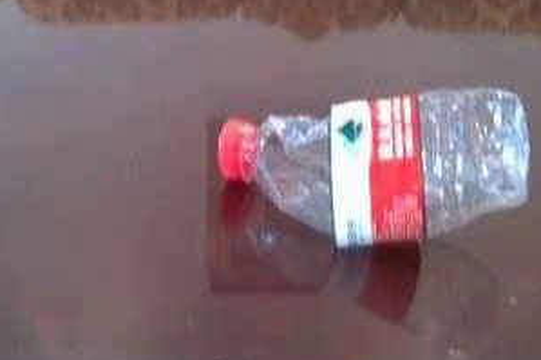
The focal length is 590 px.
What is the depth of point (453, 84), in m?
0.569
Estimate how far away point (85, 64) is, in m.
0.588
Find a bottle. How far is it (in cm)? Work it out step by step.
Pixel: (395, 169)
Edges: (262, 187), (529, 153)
Apparent size = √((529 - 262)² + (187 - 153)²) = 269 px
Actual size ≈ 17.3 cm
Distance = focal length × actual size / apparent size = 590 × 17.3 / 269 = 37.9 cm
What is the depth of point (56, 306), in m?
0.353
